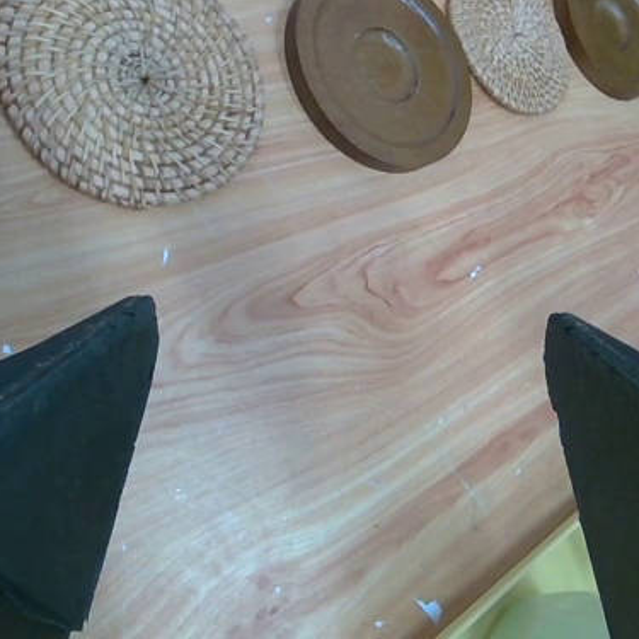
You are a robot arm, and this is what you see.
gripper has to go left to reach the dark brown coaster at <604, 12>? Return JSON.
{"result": false}
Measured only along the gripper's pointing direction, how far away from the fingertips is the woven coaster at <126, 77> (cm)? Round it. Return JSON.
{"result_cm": 13}
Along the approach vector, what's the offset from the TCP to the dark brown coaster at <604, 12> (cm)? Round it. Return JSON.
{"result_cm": 34}
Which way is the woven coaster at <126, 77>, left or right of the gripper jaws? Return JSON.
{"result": "left"}
